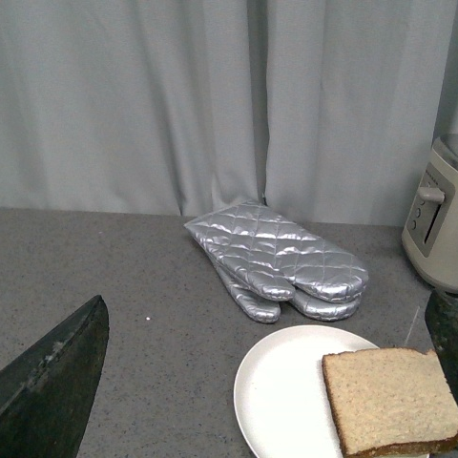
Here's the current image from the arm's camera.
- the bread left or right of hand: right
